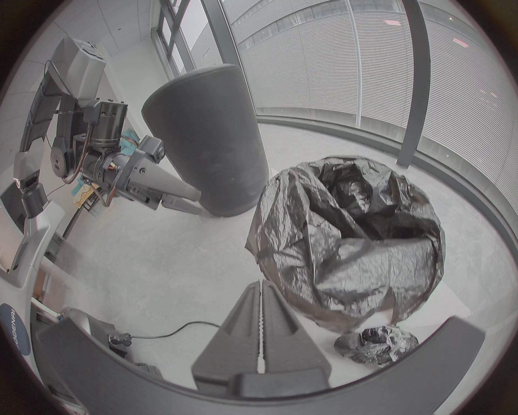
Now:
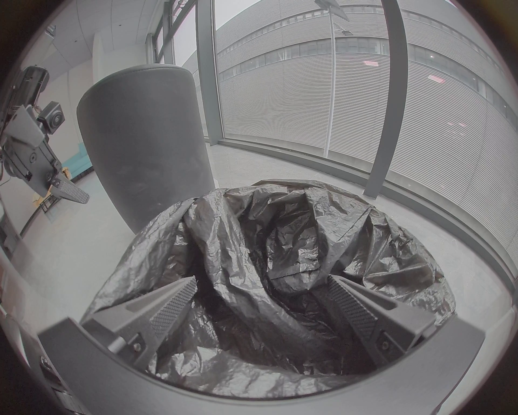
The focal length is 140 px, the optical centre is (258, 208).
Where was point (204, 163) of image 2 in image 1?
[261, 143]
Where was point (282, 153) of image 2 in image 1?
[317, 125]
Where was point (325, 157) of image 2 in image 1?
[358, 127]
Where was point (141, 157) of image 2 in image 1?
[218, 143]
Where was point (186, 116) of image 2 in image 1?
[246, 106]
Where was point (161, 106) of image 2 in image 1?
[228, 101]
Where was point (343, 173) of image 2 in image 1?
[377, 143]
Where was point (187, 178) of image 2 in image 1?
[251, 157]
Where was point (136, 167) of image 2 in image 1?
[214, 152]
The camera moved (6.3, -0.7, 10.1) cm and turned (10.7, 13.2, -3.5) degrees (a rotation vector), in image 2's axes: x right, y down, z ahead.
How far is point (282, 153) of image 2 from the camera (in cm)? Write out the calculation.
Same point in image 1: (317, 125)
Lens distortion: too large to triangulate
Depth by eye ≈ 87.7 cm
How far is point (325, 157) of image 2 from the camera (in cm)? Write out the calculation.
Same point in image 1: (358, 127)
Lens distortion: too large to triangulate
Depth by eye ≈ 73.8 cm
